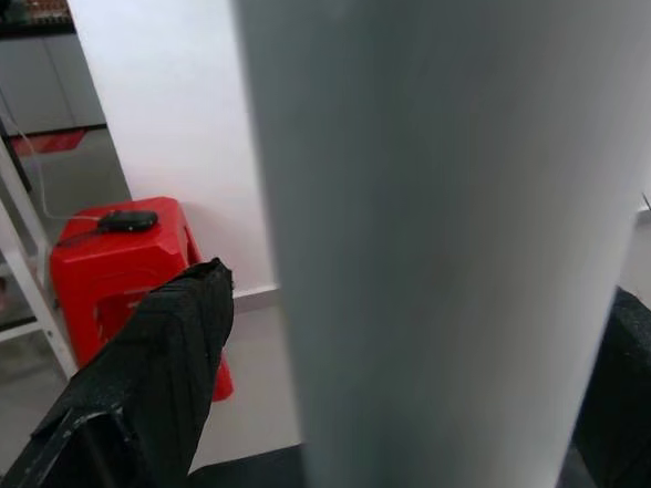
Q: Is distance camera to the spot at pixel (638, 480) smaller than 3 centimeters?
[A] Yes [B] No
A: [B]
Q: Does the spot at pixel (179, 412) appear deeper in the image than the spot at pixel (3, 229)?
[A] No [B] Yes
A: [A]
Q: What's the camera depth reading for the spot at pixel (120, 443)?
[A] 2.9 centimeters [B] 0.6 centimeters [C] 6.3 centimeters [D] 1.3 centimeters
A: [C]
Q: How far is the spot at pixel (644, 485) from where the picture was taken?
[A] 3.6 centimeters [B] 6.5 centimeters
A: [B]
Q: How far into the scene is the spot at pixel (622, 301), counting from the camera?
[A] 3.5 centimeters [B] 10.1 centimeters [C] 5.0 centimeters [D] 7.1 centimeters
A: [D]
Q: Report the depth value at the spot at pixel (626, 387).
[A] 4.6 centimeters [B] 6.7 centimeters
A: [B]
